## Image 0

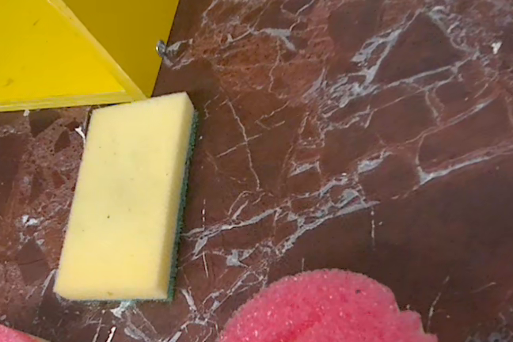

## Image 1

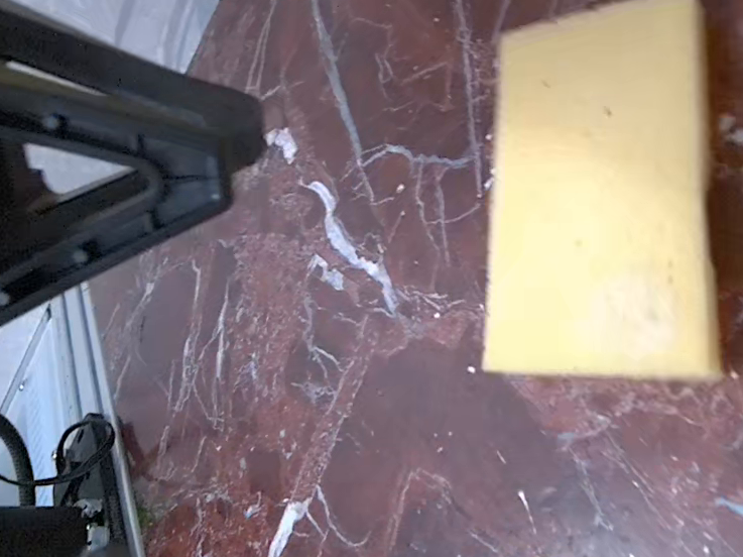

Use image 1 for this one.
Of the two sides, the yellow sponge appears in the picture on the right.
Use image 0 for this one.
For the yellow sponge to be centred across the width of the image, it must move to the right.
